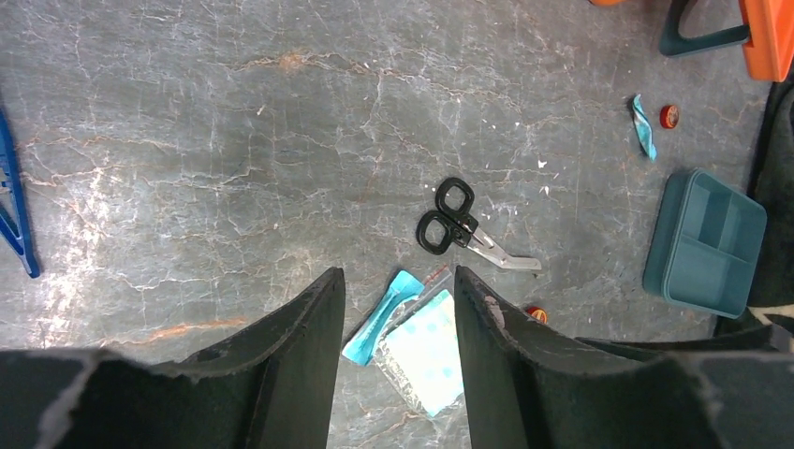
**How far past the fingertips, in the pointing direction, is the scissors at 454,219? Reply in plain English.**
Around 5.0 inches to go.

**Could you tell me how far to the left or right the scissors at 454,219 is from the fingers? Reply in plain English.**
Something like 1.7 inches to the right.

